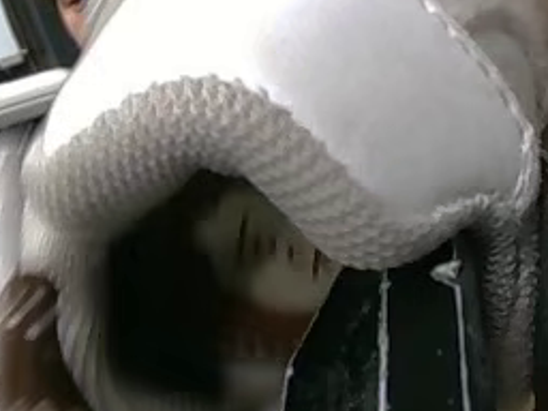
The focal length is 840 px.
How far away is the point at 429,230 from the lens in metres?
0.066

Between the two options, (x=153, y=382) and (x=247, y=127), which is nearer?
(x=247, y=127)

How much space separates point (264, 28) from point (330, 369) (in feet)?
0.086

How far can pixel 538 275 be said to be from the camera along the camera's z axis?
7.6 cm

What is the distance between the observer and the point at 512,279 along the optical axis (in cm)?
7.6

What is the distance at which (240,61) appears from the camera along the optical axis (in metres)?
0.060

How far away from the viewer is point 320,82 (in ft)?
0.198

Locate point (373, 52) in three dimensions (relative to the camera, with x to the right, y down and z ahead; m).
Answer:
(0.007, -0.011, 0.062)

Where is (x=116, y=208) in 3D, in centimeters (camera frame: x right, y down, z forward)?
(-1.2, 0.0, 6.8)

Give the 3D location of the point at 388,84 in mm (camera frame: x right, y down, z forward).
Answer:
(9, -9, 63)

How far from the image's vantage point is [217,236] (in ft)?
0.270

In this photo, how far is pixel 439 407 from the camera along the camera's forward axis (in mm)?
60

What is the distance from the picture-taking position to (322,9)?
62 mm

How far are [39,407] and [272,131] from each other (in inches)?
1.40

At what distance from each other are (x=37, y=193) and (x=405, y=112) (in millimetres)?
29

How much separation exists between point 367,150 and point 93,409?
0.036 metres

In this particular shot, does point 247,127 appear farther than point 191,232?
No

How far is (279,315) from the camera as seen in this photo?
0.278 ft

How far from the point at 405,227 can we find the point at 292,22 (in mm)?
18

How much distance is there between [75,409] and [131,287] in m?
0.011
